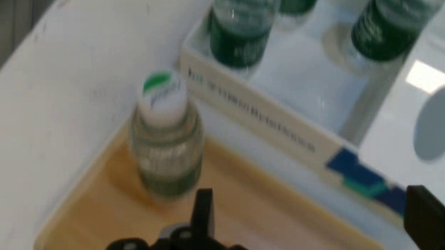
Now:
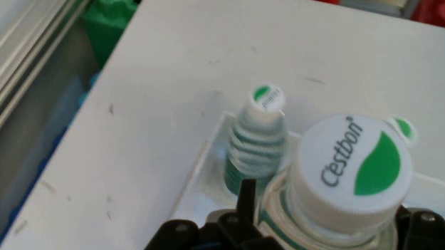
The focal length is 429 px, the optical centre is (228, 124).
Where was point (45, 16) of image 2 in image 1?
out of view
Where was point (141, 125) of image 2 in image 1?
out of view
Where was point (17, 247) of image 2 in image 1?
[59, 19]
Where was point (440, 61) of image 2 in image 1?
out of view
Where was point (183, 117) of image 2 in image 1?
out of view
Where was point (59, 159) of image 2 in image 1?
out of view
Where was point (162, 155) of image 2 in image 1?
out of view
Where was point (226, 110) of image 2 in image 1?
out of view
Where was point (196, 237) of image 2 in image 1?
on the gripper
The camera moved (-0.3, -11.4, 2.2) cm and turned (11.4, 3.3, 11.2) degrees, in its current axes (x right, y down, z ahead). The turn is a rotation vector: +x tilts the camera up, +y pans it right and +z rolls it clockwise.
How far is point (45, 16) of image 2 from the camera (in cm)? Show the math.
Same point in image 1: out of view, so can't triangulate
Depth by eye ≈ 67.9 cm
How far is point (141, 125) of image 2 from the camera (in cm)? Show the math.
Same point in image 1: out of view, so can't triangulate
Depth by eye ≈ 56.3 cm
